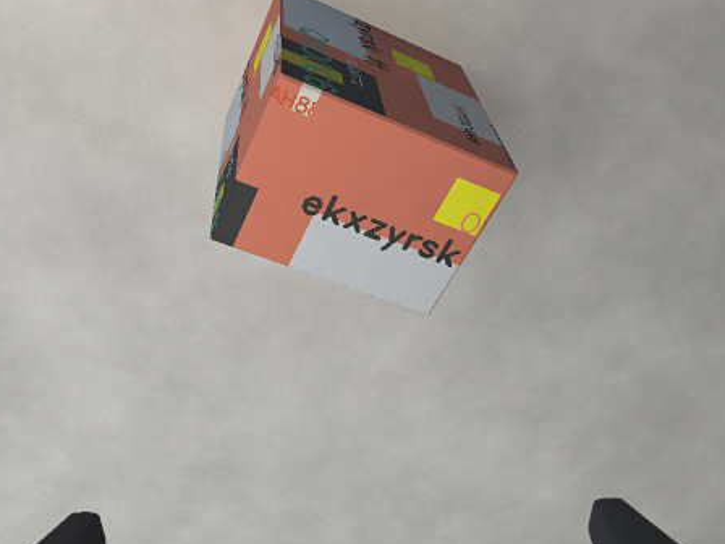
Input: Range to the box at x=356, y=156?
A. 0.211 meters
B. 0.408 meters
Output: A
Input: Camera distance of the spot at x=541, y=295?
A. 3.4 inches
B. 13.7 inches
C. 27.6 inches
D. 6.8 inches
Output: B
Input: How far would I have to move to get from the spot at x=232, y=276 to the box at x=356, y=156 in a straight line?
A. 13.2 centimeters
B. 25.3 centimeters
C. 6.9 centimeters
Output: A
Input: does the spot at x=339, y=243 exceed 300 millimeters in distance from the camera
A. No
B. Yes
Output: A
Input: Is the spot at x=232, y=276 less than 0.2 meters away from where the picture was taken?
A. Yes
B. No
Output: B
